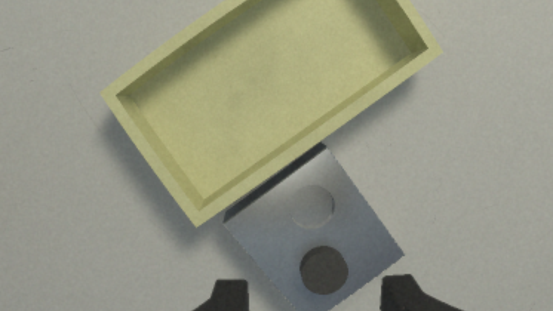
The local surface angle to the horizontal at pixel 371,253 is 0°.
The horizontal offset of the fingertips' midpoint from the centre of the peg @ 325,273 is 0.7 inches.
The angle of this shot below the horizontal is 82°.
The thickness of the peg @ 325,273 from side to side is 0.8 inches.
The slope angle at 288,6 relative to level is 0°.
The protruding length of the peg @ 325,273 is 0.3 inches.
